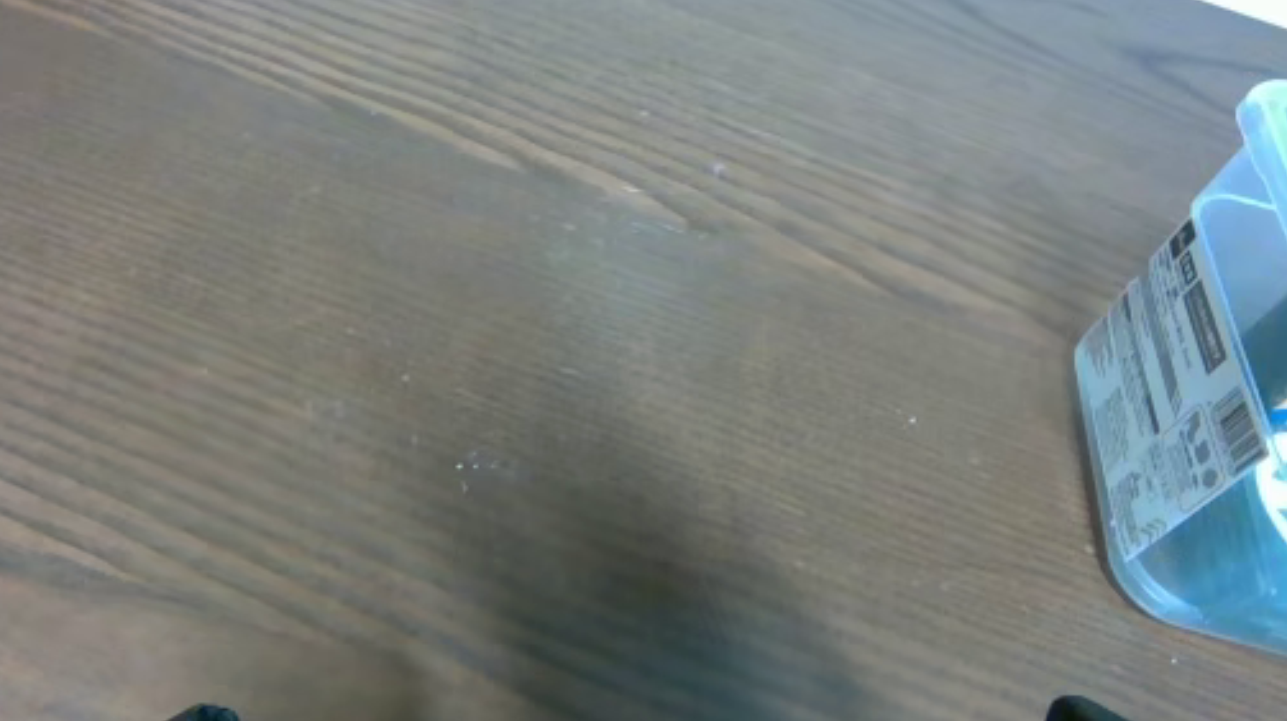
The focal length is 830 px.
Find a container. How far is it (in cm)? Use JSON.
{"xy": [1257, 359], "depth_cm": 20.1}
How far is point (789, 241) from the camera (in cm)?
30.4
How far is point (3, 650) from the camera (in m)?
0.182
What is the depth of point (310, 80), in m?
0.304
